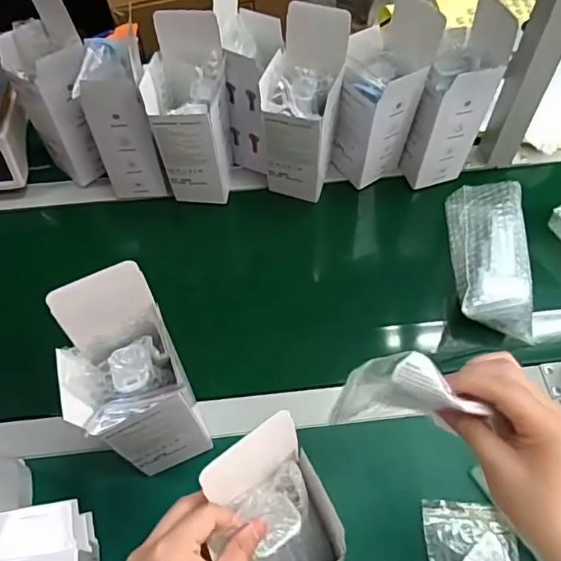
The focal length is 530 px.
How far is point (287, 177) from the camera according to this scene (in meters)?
0.70

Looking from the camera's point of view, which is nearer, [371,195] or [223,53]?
[223,53]

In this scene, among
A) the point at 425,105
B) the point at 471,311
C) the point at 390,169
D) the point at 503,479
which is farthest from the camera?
the point at 390,169

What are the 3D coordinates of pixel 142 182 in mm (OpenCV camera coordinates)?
(-187, -134, 717)

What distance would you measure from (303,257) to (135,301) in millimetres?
494

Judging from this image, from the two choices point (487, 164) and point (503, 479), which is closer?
point (503, 479)

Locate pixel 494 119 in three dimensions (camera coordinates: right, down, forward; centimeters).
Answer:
(28.8, -21.6, 70.1)

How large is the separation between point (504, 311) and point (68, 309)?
1.480 feet

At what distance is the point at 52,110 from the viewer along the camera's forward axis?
25.14 inches

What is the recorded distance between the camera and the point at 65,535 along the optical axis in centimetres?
37.7

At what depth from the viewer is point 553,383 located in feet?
1.92

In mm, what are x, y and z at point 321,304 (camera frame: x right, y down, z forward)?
(76, 44, 961)

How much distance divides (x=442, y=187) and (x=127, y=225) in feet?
1.56

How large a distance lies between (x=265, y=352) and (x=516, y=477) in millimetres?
701

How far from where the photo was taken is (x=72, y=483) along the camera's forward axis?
51.2 centimetres

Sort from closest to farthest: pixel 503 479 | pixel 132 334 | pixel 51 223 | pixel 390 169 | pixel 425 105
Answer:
pixel 503 479 → pixel 132 334 → pixel 425 105 → pixel 390 169 → pixel 51 223

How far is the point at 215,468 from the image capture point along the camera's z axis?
318 millimetres

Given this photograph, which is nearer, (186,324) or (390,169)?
(390,169)

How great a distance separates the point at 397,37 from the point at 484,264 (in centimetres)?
27.9

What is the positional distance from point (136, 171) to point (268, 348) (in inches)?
17.08

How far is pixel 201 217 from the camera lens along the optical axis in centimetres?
83.3

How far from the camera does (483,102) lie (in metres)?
0.62

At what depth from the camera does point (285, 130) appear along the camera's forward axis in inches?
24.42
